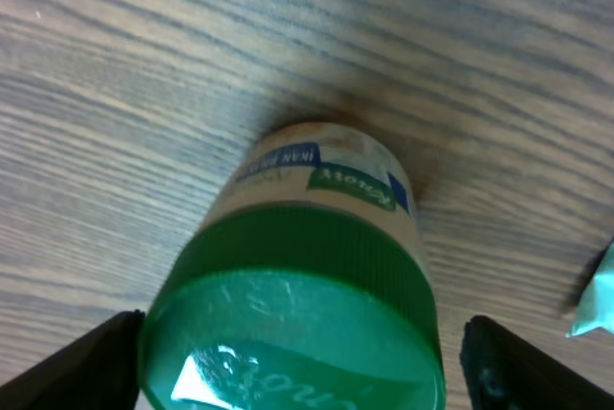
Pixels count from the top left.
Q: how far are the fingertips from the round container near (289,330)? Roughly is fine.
The fingertips are 2 cm from the round container near (289,330).
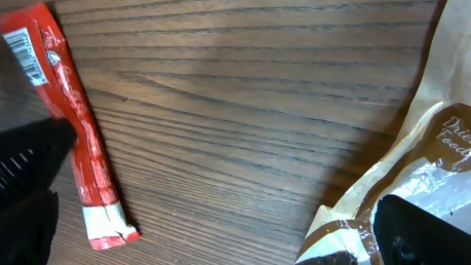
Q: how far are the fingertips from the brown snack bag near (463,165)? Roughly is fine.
The fingertips are 8 cm from the brown snack bag near (463,165).
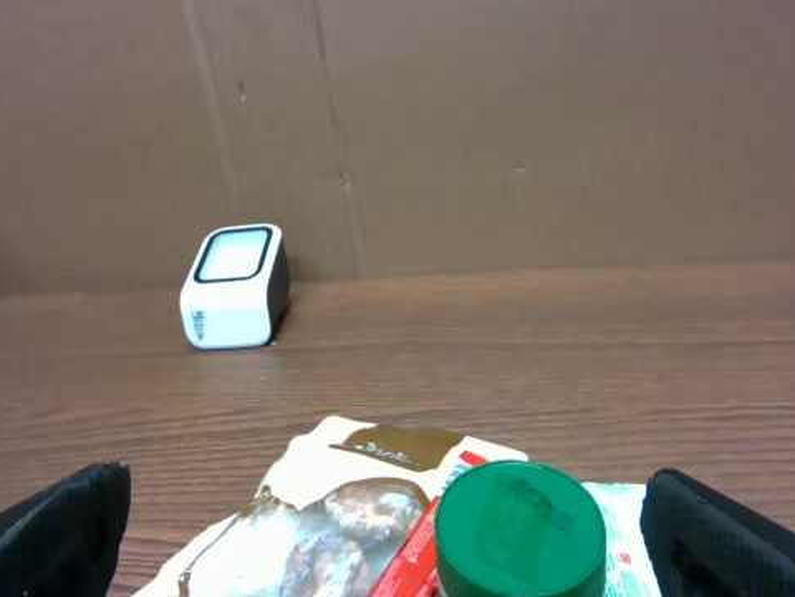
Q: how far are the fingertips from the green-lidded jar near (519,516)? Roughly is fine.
The fingertips are 14 cm from the green-lidded jar near (519,516).
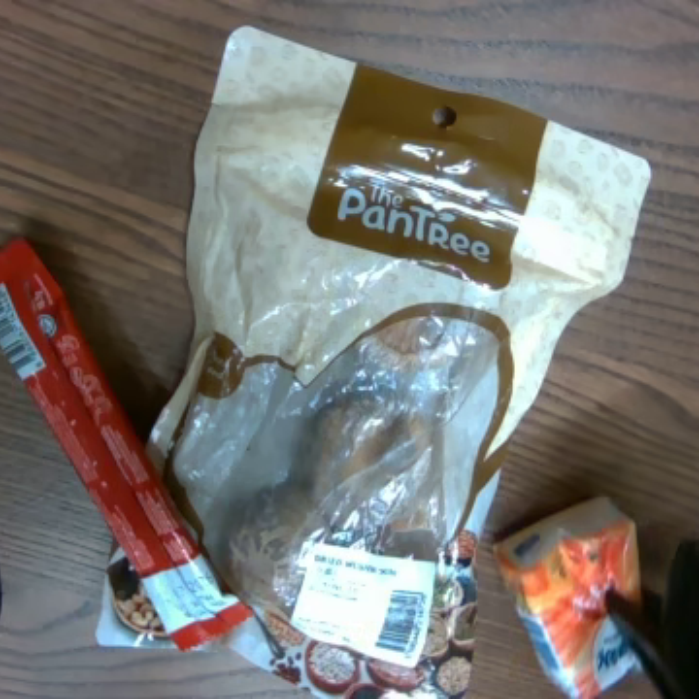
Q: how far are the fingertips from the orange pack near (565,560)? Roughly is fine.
The fingertips are 18 cm from the orange pack near (565,560).
